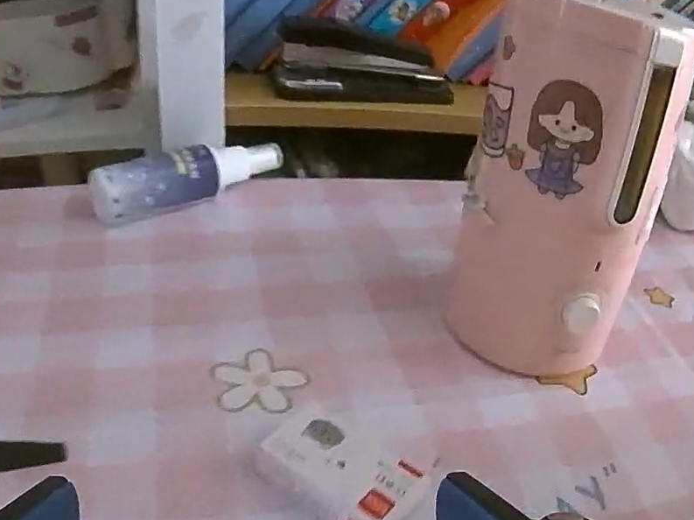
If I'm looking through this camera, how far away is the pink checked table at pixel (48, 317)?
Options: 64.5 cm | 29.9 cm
29.9 cm
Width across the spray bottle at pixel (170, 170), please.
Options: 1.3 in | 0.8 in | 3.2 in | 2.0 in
1.3 in
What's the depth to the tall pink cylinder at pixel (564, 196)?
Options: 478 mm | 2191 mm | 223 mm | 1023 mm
223 mm
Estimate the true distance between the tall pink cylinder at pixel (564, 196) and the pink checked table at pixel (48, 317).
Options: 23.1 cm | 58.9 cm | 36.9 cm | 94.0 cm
23.1 cm
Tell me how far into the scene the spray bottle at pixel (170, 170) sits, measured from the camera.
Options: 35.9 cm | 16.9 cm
35.9 cm
